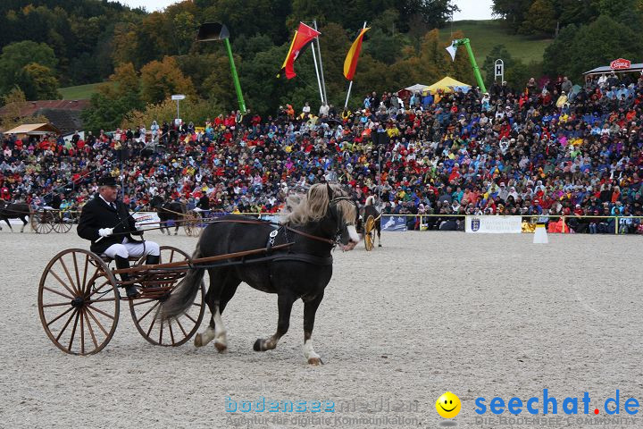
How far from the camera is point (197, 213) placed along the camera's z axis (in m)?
29.1

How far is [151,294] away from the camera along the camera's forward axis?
8805 millimetres

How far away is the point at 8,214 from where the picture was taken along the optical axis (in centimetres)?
3045

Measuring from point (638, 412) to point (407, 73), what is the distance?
2572 inches

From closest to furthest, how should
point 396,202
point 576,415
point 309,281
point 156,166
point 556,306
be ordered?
point 576,415 → point 309,281 → point 556,306 → point 396,202 → point 156,166

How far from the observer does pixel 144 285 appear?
8820mm

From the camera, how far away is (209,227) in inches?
350

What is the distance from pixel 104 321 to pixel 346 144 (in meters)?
25.6

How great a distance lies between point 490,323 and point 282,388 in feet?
13.5

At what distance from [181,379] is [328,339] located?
235 centimetres

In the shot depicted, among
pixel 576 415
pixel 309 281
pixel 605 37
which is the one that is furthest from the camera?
pixel 605 37

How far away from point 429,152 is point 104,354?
85.6 ft

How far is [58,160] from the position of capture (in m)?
43.8

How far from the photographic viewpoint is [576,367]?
289 inches

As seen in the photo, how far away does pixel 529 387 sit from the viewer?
259 inches

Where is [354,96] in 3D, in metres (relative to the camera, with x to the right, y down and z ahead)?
(2.74, -9.87, 68.12)

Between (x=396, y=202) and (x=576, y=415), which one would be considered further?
(x=396, y=202)

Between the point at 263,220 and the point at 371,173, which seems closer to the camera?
the point at 263,220

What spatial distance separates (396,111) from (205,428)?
104ft

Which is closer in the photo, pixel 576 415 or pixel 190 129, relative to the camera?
pixel 576 415

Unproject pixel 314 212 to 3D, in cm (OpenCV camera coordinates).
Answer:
(-7, -2, 790)

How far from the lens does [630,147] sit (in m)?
28.9

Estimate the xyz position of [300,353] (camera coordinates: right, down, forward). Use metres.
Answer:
(-0.21, 1.41, 8.26)
